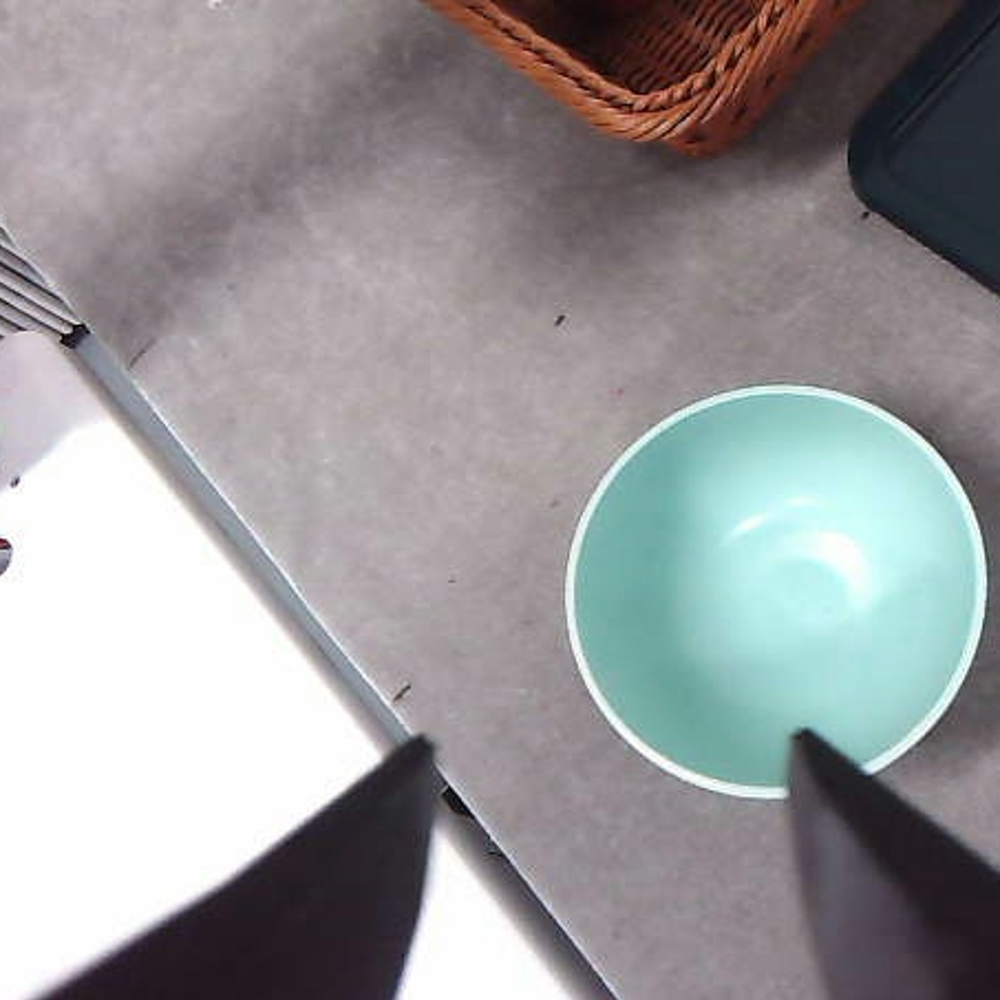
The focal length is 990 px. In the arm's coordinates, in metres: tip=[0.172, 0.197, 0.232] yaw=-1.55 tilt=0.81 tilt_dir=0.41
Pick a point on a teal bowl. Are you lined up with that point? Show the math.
Teal bowl: pixel (778, 583)
Spot straight below the gripper: (853, 855)
Offset right in the picture ~ -0.015 m
Offset up in the picture ~ 0.084 m
Picture right, in the arm's axes = (cos(yaw), sin(yaw)) = (cos(-1.55), sin(-1.55)) = (0.021, -1.000)
Picture up, in the arm's axes = (-sin(yaw), cos(yaw)) = (1.000, 0.021)
Move = offset right * picture right + offset up * picture up = -0.015 * (0.021, -1.000) + 0.084 * (1.000, 0.021) = (0.084, 0.017) m
Target = tip + move = (0.172, 0.197) + (0.084, 0.017) = (0.256, 0.214) m
Length of the move = sqrt(0.084**2 + 0.017**2) = 0.086 m
Lined up (within 0.02 m)? 0.086 >= 0.02, so no
